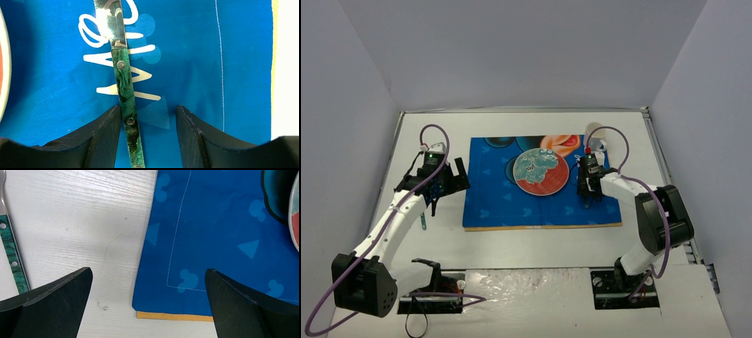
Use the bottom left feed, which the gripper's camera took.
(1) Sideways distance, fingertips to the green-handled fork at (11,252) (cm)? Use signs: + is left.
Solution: 16.5
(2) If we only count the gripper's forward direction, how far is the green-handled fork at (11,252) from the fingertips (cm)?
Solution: 5.8
